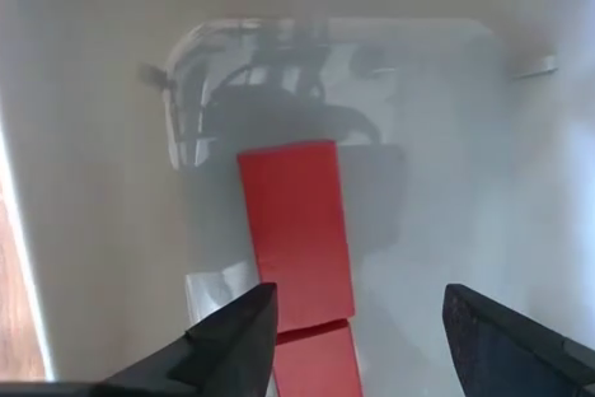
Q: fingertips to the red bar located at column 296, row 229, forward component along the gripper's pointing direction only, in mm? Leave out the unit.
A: 29
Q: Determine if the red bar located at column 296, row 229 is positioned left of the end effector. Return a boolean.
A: true
